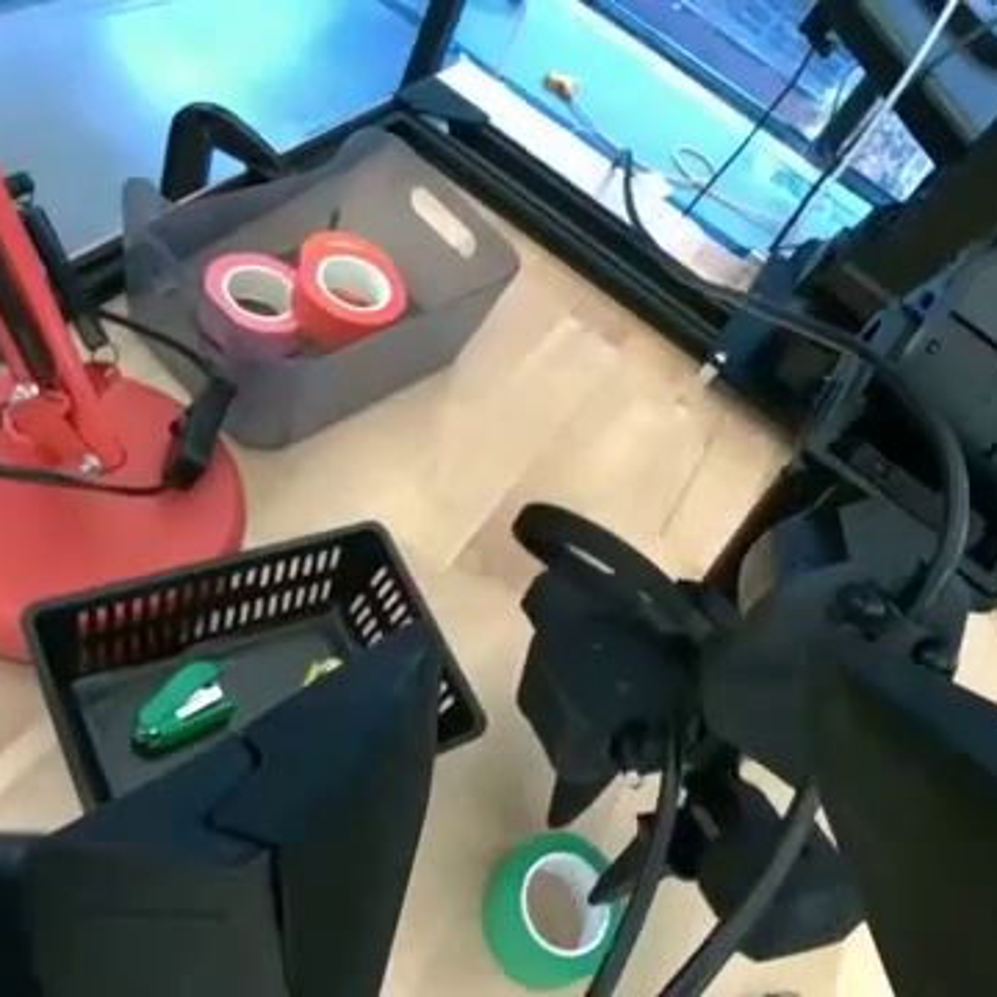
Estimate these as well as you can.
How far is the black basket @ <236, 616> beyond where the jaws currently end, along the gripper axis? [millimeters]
268 millimeters

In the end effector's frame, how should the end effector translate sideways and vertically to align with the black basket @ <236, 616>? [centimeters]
left 14.6 centimeters; down 12.9 centimeters

